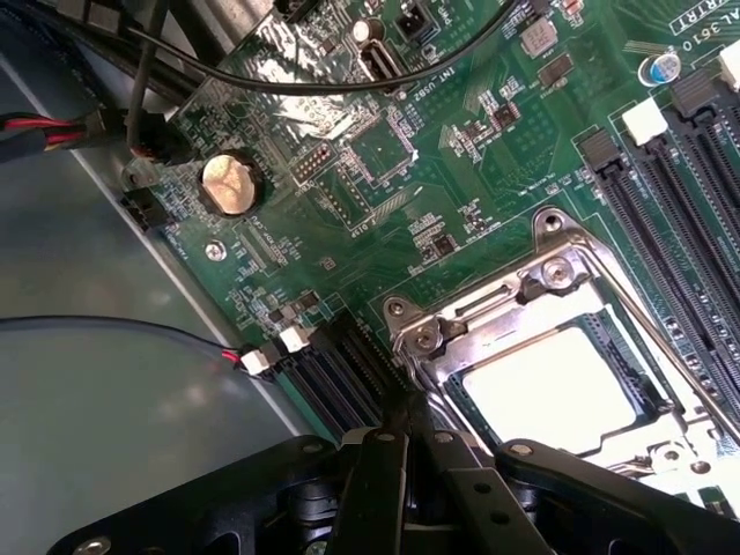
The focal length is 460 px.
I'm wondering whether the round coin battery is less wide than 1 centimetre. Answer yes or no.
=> No.
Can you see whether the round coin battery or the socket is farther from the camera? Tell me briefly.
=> The farther one is the round coin battery.
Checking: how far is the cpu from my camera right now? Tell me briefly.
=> Roughly 14.3 centimetres.
